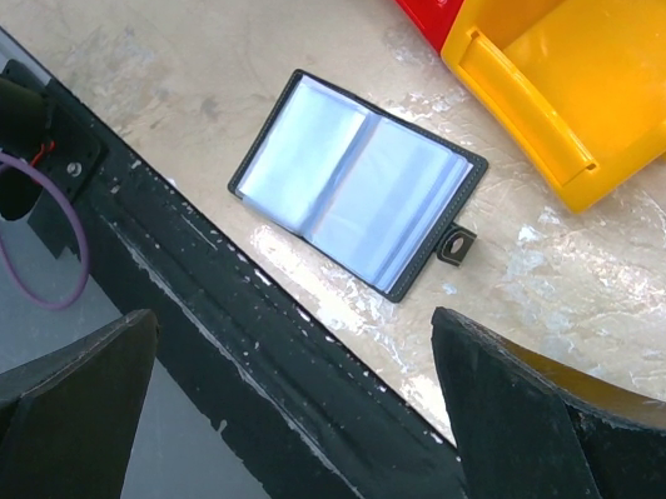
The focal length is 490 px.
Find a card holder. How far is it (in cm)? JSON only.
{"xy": [358, 181], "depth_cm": 32.0}
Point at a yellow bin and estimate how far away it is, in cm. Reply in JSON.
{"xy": [567, 41], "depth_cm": 27.4}
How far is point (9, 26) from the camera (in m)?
0.553
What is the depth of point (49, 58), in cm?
51.0
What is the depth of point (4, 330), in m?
0.490
